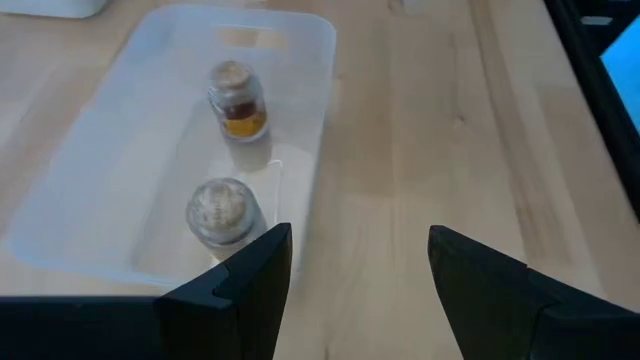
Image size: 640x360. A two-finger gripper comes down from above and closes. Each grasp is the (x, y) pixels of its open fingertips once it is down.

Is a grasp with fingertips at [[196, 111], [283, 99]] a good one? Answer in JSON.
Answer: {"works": true}

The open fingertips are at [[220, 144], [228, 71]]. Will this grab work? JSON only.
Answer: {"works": true}

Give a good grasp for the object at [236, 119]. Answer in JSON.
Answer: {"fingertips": [[201, 114], [277, 95]]}

